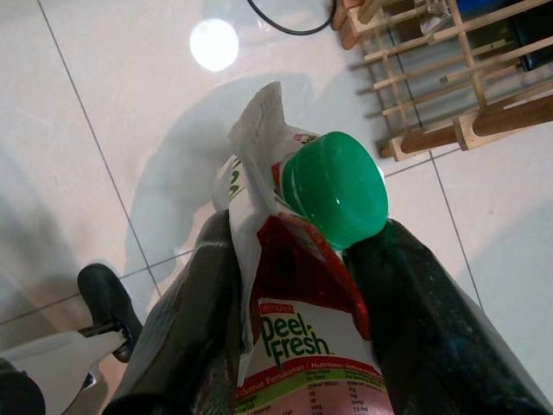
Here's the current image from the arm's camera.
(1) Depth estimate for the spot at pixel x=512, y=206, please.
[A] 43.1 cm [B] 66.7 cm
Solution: B
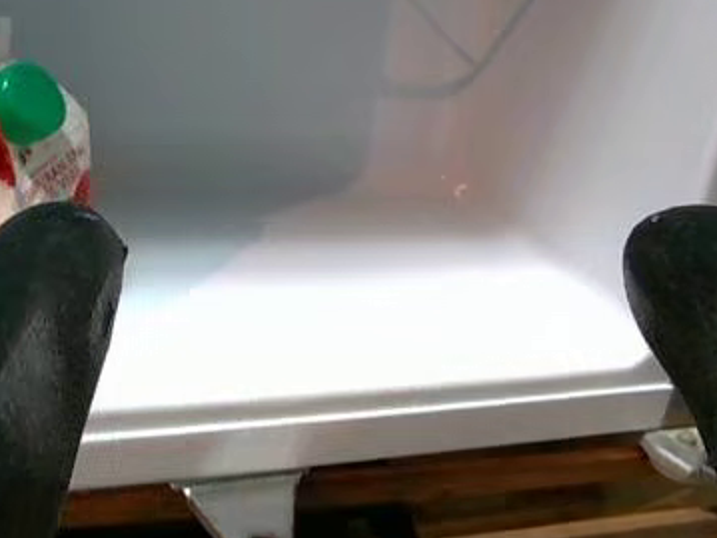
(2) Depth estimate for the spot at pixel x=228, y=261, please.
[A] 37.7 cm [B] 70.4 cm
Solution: A
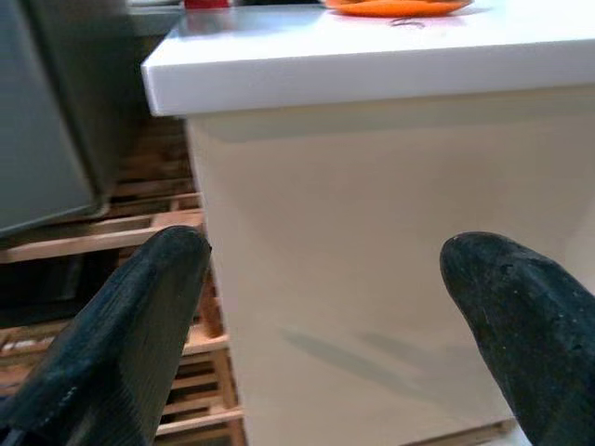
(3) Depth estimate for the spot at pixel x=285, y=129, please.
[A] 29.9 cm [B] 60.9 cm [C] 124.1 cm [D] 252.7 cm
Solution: A
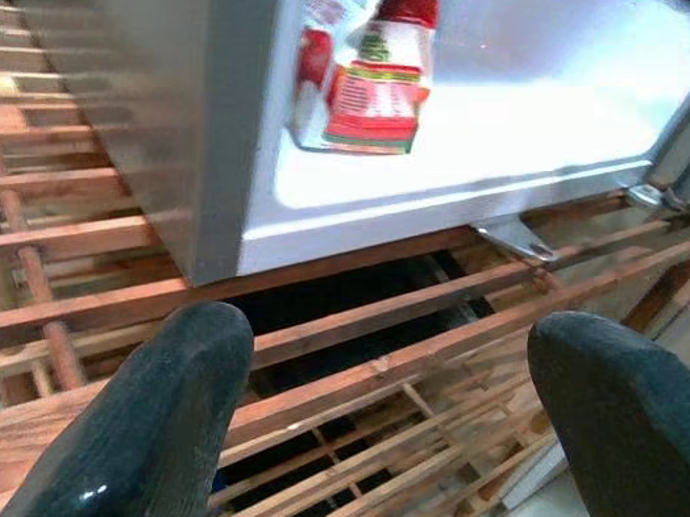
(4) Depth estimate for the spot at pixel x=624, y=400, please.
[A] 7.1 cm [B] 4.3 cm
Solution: A
